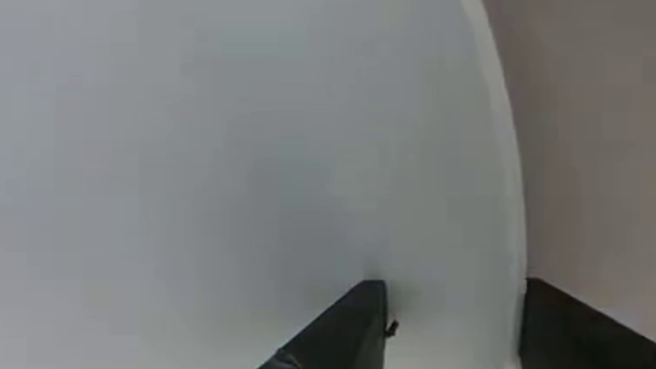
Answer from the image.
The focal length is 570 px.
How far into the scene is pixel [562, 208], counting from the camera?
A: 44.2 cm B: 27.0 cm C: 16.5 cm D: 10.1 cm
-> D: 10.1 cm
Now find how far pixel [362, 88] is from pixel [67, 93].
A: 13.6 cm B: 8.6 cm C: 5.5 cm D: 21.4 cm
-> C: 5.5 cm
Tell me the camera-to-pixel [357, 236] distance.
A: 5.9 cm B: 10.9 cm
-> B: 10.9 cm
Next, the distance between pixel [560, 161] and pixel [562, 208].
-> 0.9 cm.
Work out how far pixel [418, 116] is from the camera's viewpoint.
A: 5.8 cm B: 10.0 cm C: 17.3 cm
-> B: 10.0 cm
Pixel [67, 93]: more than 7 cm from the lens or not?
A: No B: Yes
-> B: Yes
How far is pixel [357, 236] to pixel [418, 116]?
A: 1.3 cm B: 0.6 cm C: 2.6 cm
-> C: 2.6 cm
